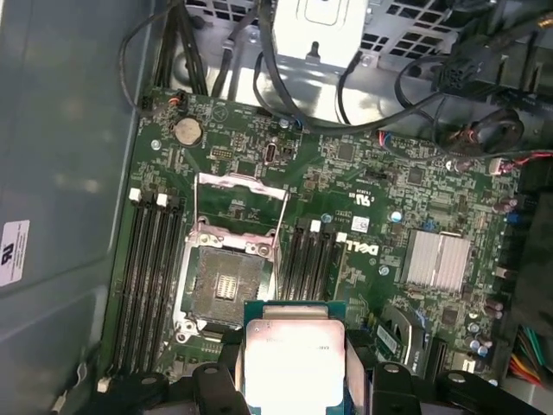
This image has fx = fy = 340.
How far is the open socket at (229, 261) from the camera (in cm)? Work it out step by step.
Physical span ~ 7.5 cm
Edge pixels: (182, 254), (277, 269)
Apparent span = sqrt((277 - 182)**2 + (269 - 254)**2) = 96 px
Distance from the camera = focal length * physical span / apparent span = 340 * 7.5 / 96 = 26.6 cm
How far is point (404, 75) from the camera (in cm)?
28.2
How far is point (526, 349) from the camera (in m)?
0.251
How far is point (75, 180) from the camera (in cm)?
19.9
